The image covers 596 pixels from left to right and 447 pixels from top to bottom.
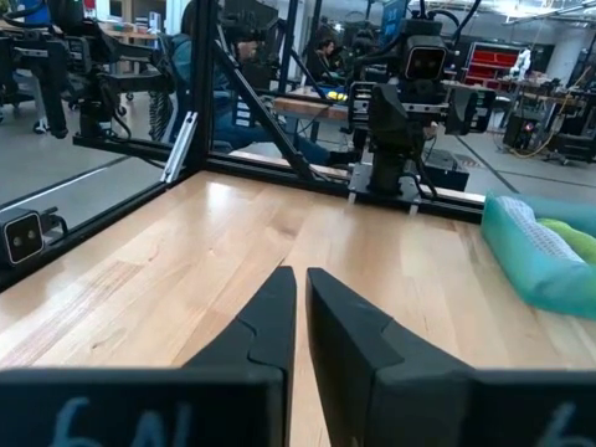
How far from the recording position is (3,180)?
2269 millimetres

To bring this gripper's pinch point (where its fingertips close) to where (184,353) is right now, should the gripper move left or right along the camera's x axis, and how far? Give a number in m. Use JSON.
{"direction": "left", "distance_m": 0.094}

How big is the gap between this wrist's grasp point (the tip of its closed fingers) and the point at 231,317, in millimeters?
284

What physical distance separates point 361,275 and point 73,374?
47.0 cm

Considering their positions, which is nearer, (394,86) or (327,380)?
(327,380)

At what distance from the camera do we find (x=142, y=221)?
0.538 m

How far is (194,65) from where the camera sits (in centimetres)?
72.2

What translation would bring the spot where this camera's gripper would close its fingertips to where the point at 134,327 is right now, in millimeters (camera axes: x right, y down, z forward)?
(-144, 72, 233)

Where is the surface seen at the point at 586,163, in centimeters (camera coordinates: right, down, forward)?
(365.4, -76.5, 542.0)

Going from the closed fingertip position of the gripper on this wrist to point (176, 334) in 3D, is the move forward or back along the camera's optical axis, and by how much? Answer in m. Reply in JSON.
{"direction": "forward", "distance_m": 0.233}

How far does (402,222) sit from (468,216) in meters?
0.134

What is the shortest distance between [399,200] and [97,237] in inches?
19.51

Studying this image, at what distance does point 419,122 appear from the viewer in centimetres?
56.1

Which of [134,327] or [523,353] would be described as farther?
[523,353]

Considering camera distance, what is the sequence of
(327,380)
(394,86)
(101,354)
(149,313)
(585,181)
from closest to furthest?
(327,380)
(101,354)
(149,313)
(394,86)
(585,181)

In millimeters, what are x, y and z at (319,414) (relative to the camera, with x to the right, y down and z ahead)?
(15, 136, 290)

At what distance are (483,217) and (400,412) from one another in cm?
69.6

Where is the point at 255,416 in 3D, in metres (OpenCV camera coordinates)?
(-0.004, 0.018, 0.037)

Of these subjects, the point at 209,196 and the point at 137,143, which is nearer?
the point at 209,196

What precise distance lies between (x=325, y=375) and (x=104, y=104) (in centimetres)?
89.0

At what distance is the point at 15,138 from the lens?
10.167 ft

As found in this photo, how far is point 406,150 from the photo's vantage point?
70.1 centimetres

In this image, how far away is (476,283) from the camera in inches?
20.32

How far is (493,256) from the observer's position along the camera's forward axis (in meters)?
0.603

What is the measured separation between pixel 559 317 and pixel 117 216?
0.554m

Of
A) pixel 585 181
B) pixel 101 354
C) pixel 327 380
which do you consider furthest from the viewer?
pixel 585 181

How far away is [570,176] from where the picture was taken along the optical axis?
4746 millimetres
